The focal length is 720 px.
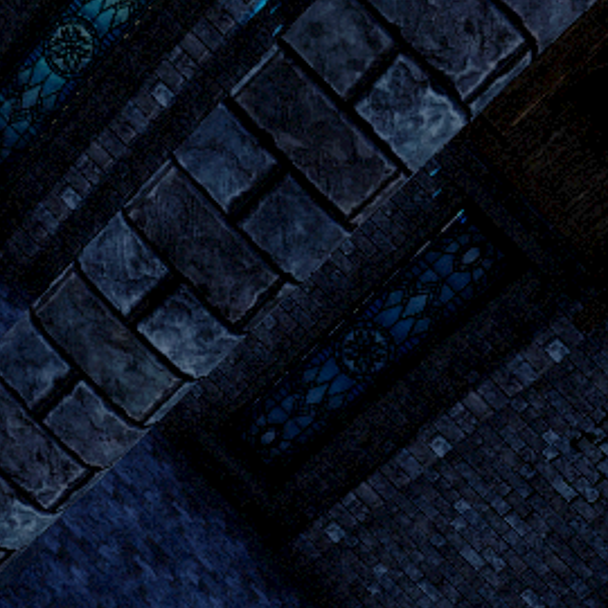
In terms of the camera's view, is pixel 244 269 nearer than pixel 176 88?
Yes

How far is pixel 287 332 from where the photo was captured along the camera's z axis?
10163 millimetres

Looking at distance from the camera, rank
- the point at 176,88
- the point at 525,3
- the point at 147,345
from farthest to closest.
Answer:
the point at 176,88
the point at 147,345
the point at 525,3

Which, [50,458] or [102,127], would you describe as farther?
[102,127]

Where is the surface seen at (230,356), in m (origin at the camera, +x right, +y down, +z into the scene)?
(-1.09, 0.77, 10.30)

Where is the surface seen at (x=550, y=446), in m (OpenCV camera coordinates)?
(3.19, 1.89, 9.78)

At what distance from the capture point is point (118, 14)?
10032 mm

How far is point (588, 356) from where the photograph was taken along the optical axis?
9.56m

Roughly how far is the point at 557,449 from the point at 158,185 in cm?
895

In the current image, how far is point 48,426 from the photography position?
2.03m

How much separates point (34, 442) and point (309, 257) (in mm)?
967

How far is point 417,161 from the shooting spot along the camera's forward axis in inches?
74.1

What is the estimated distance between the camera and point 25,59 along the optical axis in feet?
33.7

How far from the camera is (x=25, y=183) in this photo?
405 inches

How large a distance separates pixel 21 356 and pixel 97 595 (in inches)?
231

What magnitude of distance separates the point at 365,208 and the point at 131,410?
0.86m

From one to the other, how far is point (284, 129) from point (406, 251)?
801 cm

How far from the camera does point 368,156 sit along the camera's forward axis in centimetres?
184

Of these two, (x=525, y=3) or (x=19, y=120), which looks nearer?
(x=525, y=3)

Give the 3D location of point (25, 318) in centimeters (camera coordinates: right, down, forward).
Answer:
(-82, 4, 203)

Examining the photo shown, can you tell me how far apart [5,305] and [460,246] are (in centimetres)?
630

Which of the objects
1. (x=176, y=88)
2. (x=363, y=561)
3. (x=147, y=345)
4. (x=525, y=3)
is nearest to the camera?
(x=525, y=3)

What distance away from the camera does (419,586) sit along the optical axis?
10.3 meters
